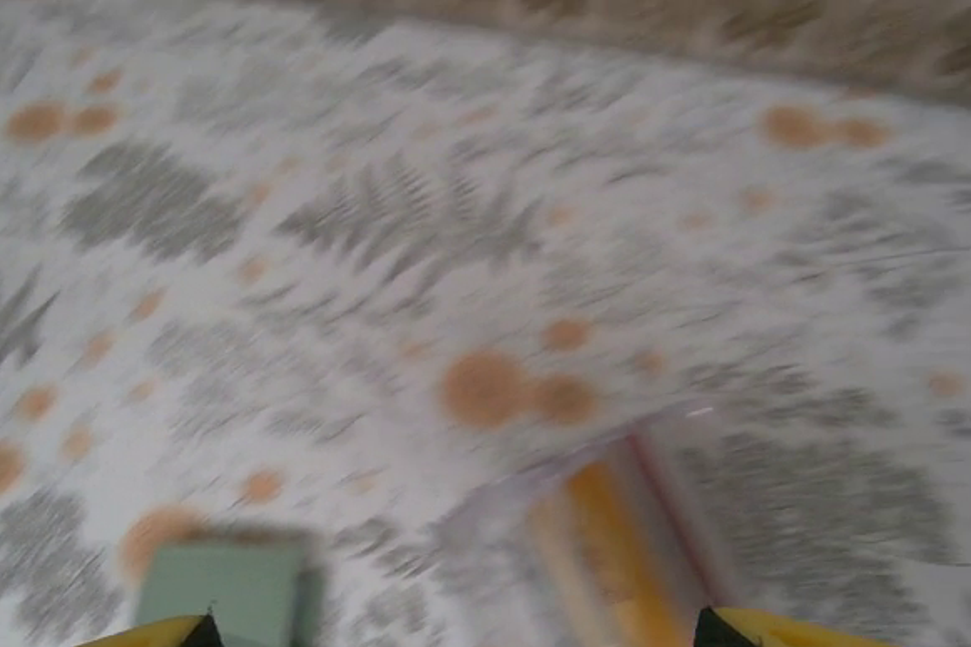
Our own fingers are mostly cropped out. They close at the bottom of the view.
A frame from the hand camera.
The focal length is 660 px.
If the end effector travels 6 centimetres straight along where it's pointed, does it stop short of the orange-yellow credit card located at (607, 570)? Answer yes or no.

Yes

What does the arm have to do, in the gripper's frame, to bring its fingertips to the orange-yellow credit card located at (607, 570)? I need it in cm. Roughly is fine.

Move 6 centimetres right, 9 centimetres down and 12 centimetres forward.

